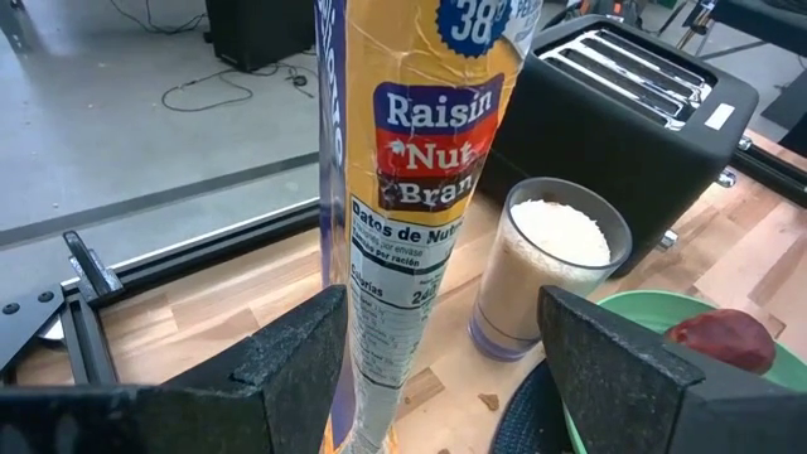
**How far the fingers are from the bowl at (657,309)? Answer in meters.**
Around 0.363 metres

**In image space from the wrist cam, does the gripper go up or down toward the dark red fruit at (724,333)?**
Down

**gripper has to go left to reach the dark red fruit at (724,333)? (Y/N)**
N

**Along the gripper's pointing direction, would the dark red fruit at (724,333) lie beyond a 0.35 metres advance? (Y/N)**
N

